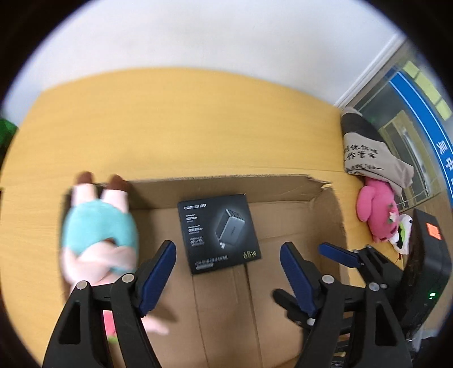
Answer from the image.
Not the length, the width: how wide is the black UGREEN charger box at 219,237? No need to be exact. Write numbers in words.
One hundred two millimetres
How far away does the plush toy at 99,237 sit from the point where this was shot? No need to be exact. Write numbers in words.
One hundred forty-three millimetres
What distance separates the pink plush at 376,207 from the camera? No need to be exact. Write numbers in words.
Three hundred seventy-one millimetres
